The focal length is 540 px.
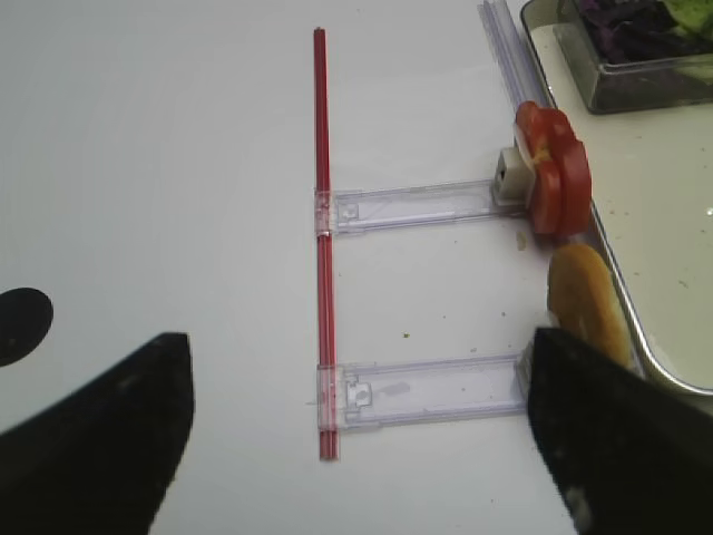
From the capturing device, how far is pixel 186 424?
11.7 centimetres

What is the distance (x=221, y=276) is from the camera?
0.390 m

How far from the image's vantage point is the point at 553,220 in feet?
1.125

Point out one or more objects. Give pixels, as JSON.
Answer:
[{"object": "clear holder", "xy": [412, 208]}]

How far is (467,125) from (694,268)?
19.4cm

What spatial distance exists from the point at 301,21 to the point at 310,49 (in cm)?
4.6

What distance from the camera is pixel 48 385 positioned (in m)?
0.358

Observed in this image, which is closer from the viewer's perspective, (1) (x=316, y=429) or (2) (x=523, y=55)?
(1) (x=316, y=429)

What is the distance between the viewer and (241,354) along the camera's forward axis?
1.167 feet

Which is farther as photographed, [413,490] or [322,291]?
[322,291]

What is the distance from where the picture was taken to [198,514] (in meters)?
0.306

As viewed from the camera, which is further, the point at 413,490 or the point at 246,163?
the point at 246,163

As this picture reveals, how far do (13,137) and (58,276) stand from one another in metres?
0.170

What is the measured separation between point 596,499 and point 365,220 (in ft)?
1.053

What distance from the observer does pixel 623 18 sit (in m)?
0.443

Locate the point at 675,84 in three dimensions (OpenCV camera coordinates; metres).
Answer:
(0.240, -0.119, 0.417)

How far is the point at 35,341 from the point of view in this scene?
0.375 m

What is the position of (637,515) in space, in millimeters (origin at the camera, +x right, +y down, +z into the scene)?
(40, 39, 79)
